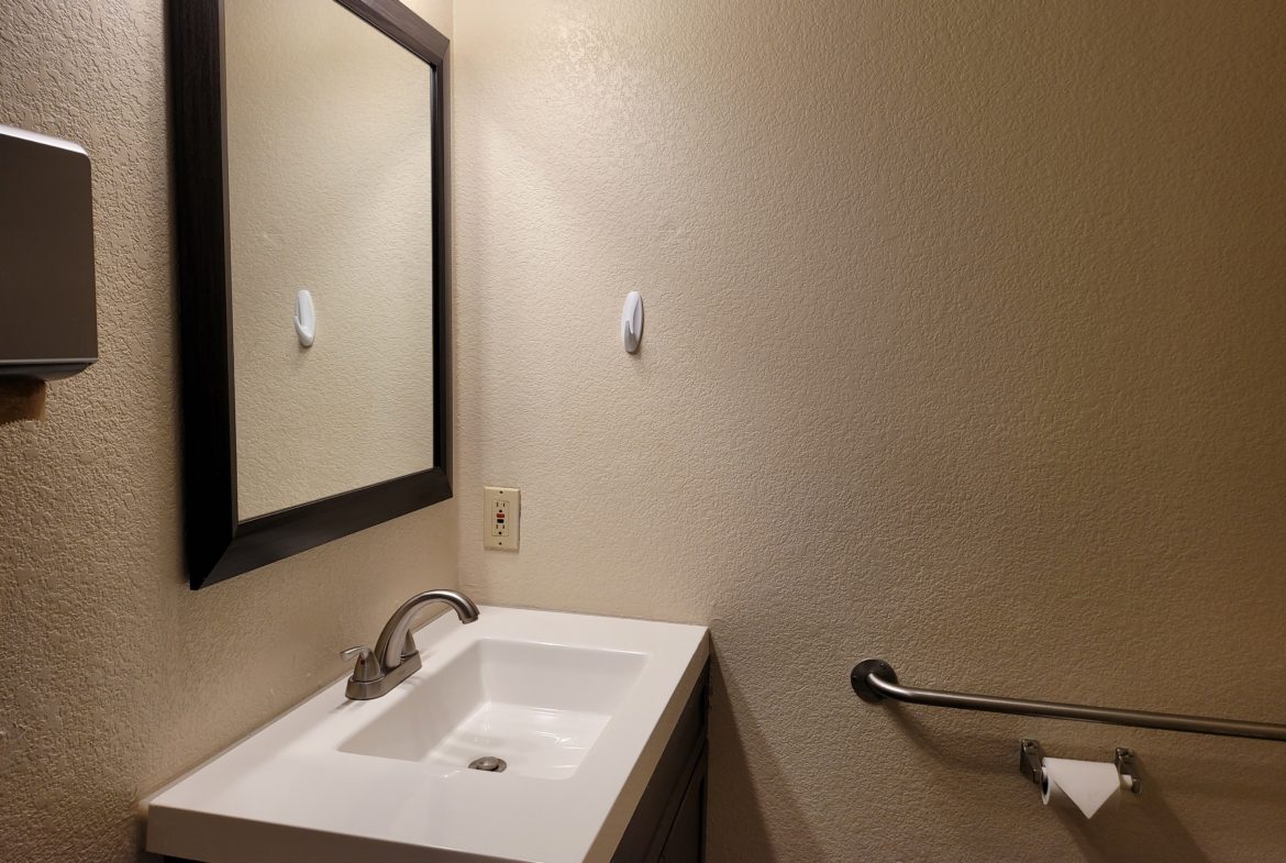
Checking: how far is the chrome faucet at (399, 645) from my camera right now?
[1] 5.66 m [2] 1.31 m [3] 2.73 m
=> 2
Using depth, how far is the toilet paper holder at (1038, 756) from the white sink basin at (505, 708)?
[1] 0.16 m [2] 0.76 m [3] 0.35 m [4] 0.07 m
=> 2
How far does the camera sit from the white sink basin at (505, 708)?
[1] 0.79 m [2] 1.46 m
=> 2
Depth of the curved faucet spout at (402, 620) from the viewer?
[1] 2.79 m [2] 1.30 m [3] 1.91 m [4] 4.09 m
=> 2
Out of the toilet paper holder at (1038, 756) and the surface at (306, 368), which one is the farther away?
[1] the toilet paper holder at (1038, 756) [2] the surface at (306, 368)
=> 1
How much distance separates the camera from the surface at (210, 34)?
[1] 1.48 m [2] 1.05 m
=> 2
